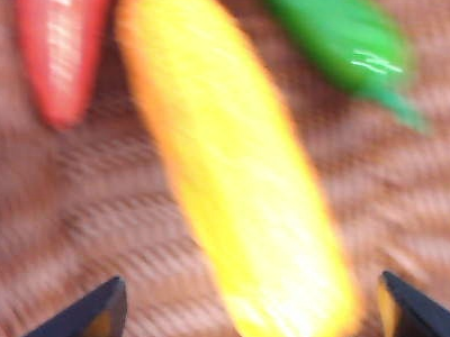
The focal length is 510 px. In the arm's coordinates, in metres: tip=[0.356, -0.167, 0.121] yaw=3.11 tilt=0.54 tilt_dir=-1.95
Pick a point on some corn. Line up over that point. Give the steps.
Corn: pixel (241, 175)
Spot straight below the gripper: (231, 276)
Error right in the image ≈ 0.003 m
Error up in the image ≈ 0.032 m
Image right, in the arm's axes = (cos(yaw), sin(yaw)) = (cos(3.11), sin(3.11)) = (-1.000, 0.032)
Image up, in the arm's axes = (-sin(yaw), cos(yaw)) = (-0.032, -1.000)
Move = error right * image right + error up * image up = 0.003 * (-1.000, 0.032) + 0.032 * (-0.032, -1.000) = (-0.004, -0.032) m
Target = tip + move = (0.356, -0.167) + (-0.004, -0.032) = (0.352, -0.199) m
Distance to move = sqrt((-0.004)^2 + (-0.032)^2) = 0.032 m
Lined up before the move (within 0.02 m)? 0.032 >= 0.02, so no
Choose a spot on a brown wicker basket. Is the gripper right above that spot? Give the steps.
Brown wicker basket: pixel (28, 212)
Spot straight below the gripper: (231, 276)
Error right in the image ≈ -0.067 m
Error up in the image ≈ 0.022 m
Image right, in the arm's axes = (cos(yaw), sin(yaw)) = (cos(3.11), sin(3.11)) = (-1.000, 0.032)
Image up, in the arm's axes = (-sin(yaw), cos(yaw)) = (-0.032, -1.000)
Move = error right * image right + error up * image up = -0.067 * (-1.000, 0.032) + 0.022 * (-0.032, -1.000) = (0.066, -0.024) m
Target = tip + move = (0.356, -0.167) + (0.066, -0.024) = (0.422, -0.191) m
Distance to move = sqrt(0.066^2 + (-0.024)^2) = 0.070 m
Lined up (within 0.02 m)? 0.070 >= 0.02, so no
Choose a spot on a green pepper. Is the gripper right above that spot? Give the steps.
Green pepper: pixel (339, 27)
Spot straight below the gripper: (231, 276)
Error right in the image ≈ 0.045 m
Error up in the image ≈ 0.093 m
Image right, in the arm's axes = (cos(yaw), sin(yaw)) = (cos(3.11), sin(3.11)) = (-1.000, 0.032)
Image up, in the arm's axes = (-sin(yaw), cos(yaw)) = (-0.032, -1.000)
Move = error right * image right + error up * image up = 0.045 * (-1.000, 0.032) + 0.093 * (-0.032, -1.000) = (-0.048, -0.092) m
Target = tip + move = (0.356, -0.167) + (-0.048, -0.092) = (0.308, -0.259) m
Distance to move = sqrt((-0.048)^2 + (-0.092)^2) = 0.104 m
Lined up (within 0.02 m)? 0.104 >= 0.02, so no
